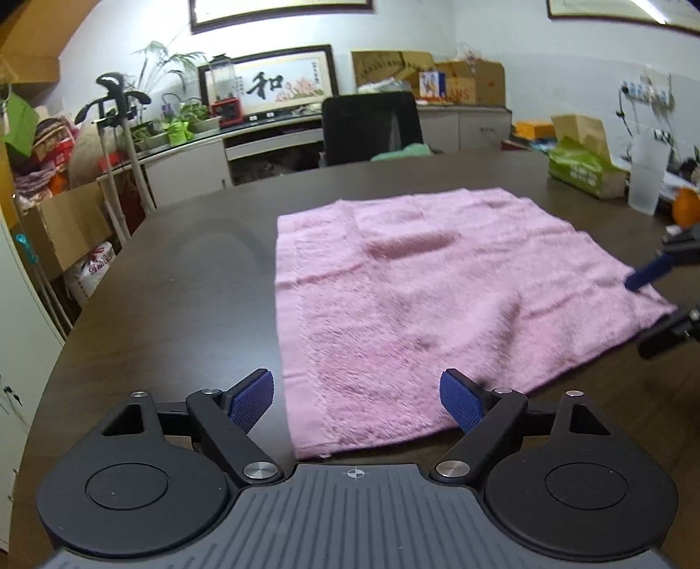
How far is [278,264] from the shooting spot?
0.982 feet

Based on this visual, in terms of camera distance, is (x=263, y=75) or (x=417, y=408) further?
(x=263, y=75)

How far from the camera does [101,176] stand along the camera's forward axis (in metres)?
1.18

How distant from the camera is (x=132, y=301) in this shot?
0.28 m

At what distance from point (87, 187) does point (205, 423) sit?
5.914 ft

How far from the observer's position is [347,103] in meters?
1.27

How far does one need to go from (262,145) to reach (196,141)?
335 millimetres

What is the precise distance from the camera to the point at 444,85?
5.327ft

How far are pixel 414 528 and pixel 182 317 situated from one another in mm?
261

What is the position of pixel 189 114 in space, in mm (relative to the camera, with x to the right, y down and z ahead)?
(-863, -931, 1314)

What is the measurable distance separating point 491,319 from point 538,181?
451mm

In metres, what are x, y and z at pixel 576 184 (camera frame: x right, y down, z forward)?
(0.405, -0.209, 0.477)

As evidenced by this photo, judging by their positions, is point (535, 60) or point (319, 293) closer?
point (319, 293)

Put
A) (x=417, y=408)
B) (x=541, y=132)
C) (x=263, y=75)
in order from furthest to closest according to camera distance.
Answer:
(x=263, y=75), (x=541, y=132), (x=417, y=408)

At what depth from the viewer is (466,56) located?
1.54 meters

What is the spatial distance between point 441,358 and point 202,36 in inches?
89.56

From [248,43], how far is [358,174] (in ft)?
5.86

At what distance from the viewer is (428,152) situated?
4.129ft

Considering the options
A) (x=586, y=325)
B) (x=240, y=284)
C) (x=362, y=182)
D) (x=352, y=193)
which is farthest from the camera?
(x=362, y=182)

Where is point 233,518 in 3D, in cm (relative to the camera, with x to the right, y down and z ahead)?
(-2.3, 4.2, 4.8)

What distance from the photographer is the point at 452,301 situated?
0.23 metres

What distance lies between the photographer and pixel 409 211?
37.4 centimetres

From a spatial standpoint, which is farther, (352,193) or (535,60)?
(535,60)
